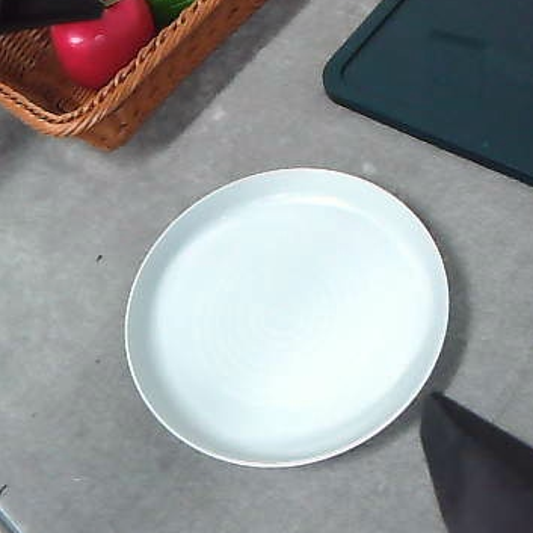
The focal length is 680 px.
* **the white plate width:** 18.6cm
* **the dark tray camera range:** 42.6cm
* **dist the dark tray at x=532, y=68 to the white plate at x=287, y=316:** 21.9cm
